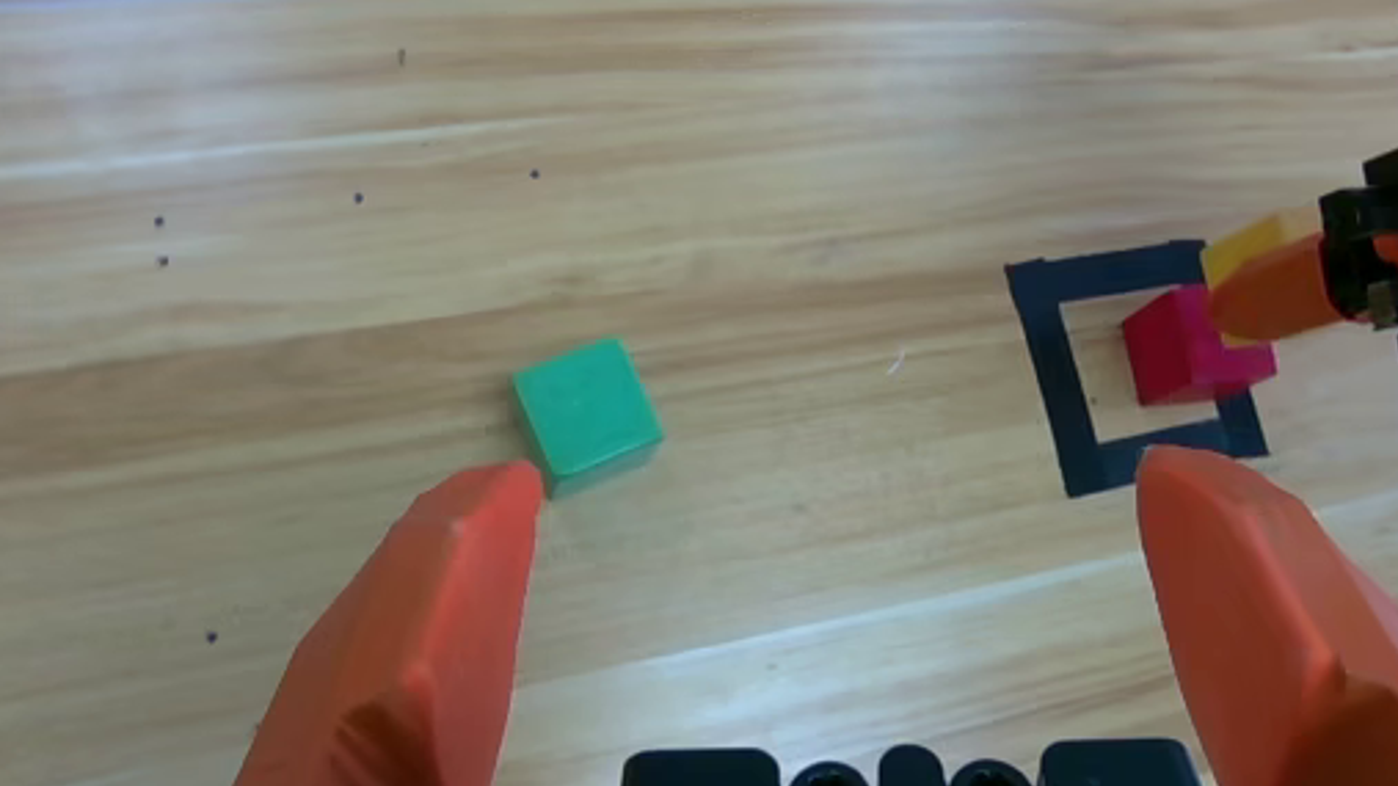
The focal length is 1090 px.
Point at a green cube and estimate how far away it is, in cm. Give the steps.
Position in the image: (591, 426)
Endpoints: (529, 437), (642, 394)
Span in the image = √((642 − 529)² + (437 − 394)²) = 121 px
True span ≈ 4.1 cm
Depth = focal length × true span ÷ span in the image = 1090 × 4.1 ÷ 121 = 36.9 cm
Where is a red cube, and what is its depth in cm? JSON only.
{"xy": [1178, 357], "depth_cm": 43.4}
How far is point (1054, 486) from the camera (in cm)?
44.7
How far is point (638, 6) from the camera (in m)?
0.456
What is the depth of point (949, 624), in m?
0.422
